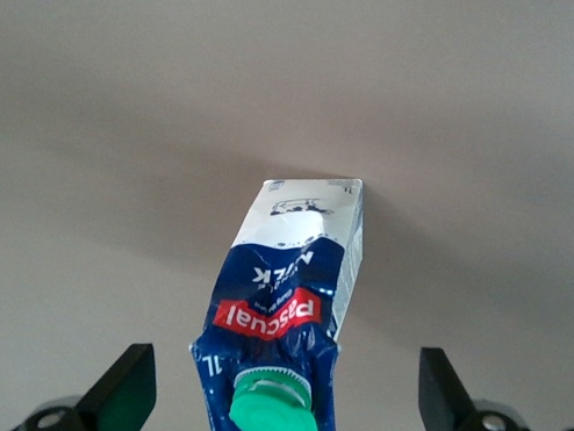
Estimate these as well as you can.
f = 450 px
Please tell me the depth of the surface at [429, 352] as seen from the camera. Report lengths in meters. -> 0.140 meters or so.
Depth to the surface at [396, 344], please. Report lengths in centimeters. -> Maybe 39.2 centimeters.
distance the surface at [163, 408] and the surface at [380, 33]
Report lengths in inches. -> Straight line: 16.3 inches.
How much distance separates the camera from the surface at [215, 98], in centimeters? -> It's roughly 32.5 centimeters from the lens.
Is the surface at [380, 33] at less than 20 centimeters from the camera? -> no
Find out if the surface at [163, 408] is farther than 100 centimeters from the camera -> no
